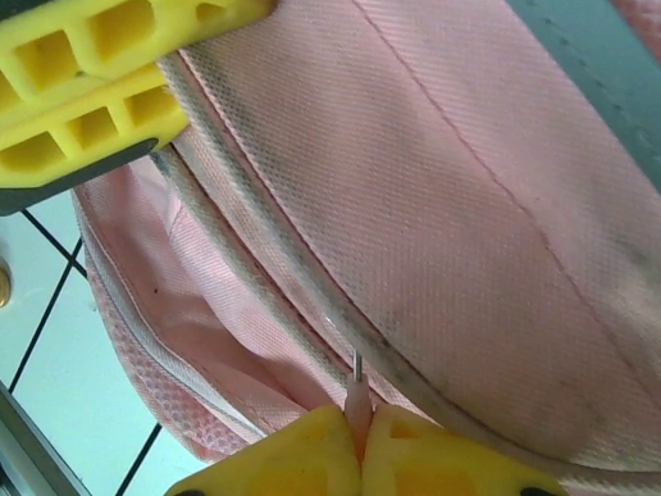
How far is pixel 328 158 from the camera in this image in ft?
0.298

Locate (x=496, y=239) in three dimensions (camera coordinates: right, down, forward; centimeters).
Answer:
(2.8, -0.2, 8.5)

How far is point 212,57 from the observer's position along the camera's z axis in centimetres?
9.3

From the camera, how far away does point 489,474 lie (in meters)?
0.066

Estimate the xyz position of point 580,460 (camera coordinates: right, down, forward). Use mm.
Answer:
(51, 43, 100)

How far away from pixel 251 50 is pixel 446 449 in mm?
76

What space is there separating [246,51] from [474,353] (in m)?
0.069

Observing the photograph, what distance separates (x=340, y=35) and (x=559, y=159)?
4.3 cm

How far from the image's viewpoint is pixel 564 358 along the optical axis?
84mm

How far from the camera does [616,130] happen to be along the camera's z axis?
7.1 cm

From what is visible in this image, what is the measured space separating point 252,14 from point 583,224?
0.066 m

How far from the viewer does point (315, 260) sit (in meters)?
0.089

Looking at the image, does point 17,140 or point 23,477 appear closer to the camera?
point 17,140

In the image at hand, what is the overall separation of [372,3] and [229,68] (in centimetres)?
2.8

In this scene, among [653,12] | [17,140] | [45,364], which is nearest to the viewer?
[653,12]

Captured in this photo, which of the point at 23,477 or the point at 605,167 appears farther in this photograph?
the point at 23,477

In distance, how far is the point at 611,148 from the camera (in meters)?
0.072

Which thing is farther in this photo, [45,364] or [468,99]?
[45,364]

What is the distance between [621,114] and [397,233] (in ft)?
0.124

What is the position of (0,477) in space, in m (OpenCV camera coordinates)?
(-0.203, 0.141, 0.314)

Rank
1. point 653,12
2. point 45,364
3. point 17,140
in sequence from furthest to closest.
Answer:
point 45,364
point 17,140
point 653,12

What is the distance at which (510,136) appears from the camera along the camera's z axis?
0.080 m

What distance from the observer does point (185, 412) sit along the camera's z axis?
0.476 ft
